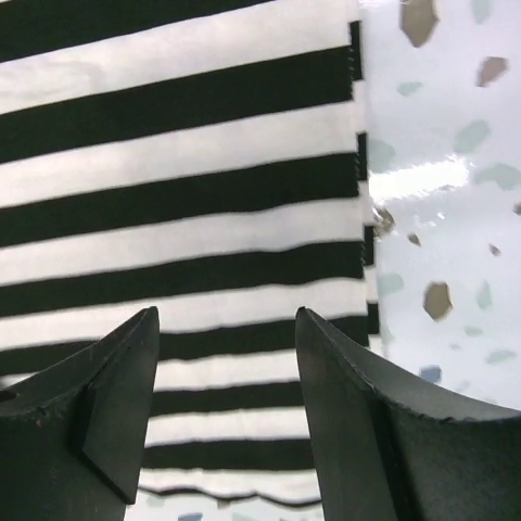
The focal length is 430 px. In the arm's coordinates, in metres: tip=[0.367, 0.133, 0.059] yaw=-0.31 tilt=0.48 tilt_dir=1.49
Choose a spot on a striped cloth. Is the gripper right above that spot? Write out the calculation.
Striped cloth: pixel (89, 162)
Going straight down, the gripper lands at: (240, 261)
Gap right in the picture ~ -0.065 m
Gap up in the picture ~ 0.044 m
Picture right, in the arm's axes = (cos(yaw), sin(yaw)) = (cos(-0.31), sin(-0.31)) = (0.952, -0.305)
Picture up, in the arm's axes = (-sin(yaw), cos(yaw)) = (0.305, 0.952)
Move = gap right * picture right + gap up * picture up = -0.065 * (0.952, -0.305) + 0.044 * (0.305, 0.952) = (-0.048, 0.062) m
Target = tip + move = (0.367, 0.133) + (-0.048, 0.062) = (0.319, 0.195) m
Length of the move = sqrt((-0.048)**2 + 0.062**2) = 0.078 m
Lined up (within 0.02 m)? 0.078 >= 0.02, so no
